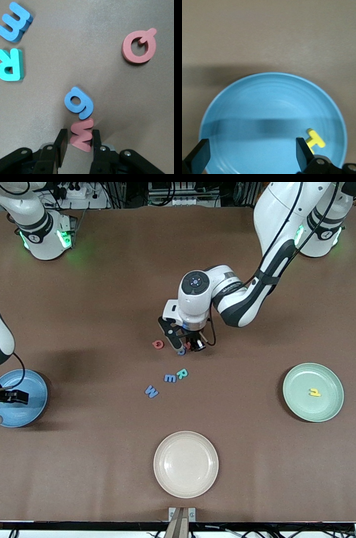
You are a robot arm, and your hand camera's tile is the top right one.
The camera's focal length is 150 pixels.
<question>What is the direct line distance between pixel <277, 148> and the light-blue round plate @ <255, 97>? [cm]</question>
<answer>approximately 8.4 cm</answer>
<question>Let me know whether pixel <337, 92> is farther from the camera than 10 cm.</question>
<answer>yes</answer>
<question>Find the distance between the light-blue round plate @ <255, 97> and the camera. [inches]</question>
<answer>approximately 8.2 in</answer>
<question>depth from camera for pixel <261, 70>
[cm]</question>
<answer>approximately 20.9 cm</answer>
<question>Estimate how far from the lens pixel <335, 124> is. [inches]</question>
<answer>approximately 8.0 in</answer>
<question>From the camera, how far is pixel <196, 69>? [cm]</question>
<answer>approximately 20.6 cm</answer>
